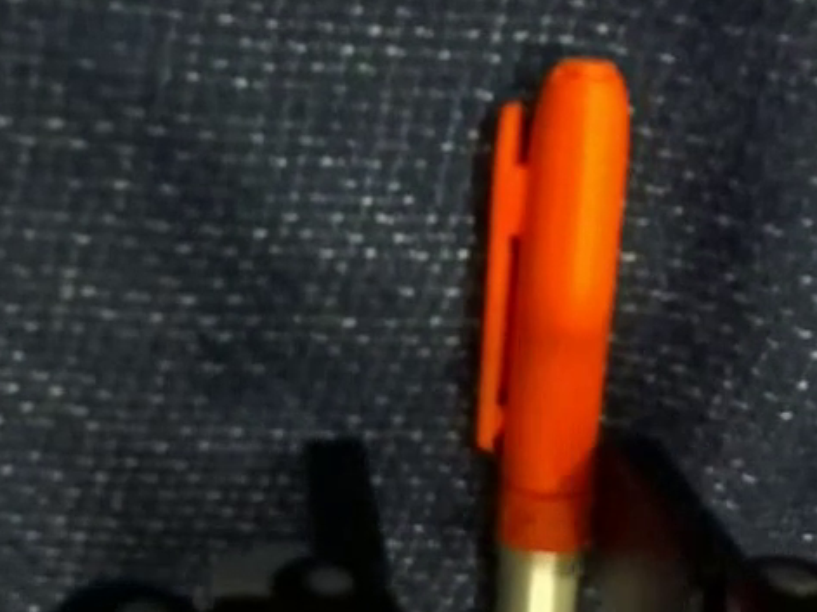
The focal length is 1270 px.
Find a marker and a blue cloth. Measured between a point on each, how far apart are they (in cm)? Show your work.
Marker: pixel (561, 163), depth ≈ 15.5 cm
Blue cloth: pixel (21, 42), depth ≈ 14.8 cm
Offset in the image plane ≈ 6.6 cm
Depth offset = 15.5 - 14.8 = 0.7 cm
Total distance = sqrt(offset in the image plane^2 + depth offset^2) = sqrt(6.6^2 + 0.7^2) = 6.6 cm
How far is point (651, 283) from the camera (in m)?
0.169
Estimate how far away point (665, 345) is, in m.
0.172
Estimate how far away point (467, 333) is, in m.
0.167
